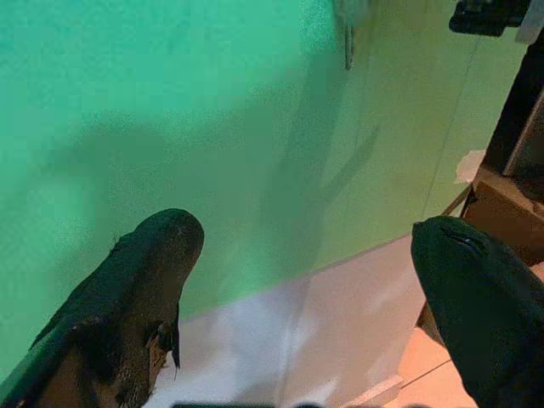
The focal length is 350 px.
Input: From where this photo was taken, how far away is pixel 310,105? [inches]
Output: Somewhere near 10.6 inches.
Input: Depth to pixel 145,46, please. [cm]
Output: Around 19.9 centimeters.
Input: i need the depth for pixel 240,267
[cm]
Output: 33.5 centimeters or so.
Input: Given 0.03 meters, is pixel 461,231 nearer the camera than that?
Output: Nope.
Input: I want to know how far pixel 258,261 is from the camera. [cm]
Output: Depth: 34.3 centimeters.
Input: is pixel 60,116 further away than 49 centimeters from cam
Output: Nope.
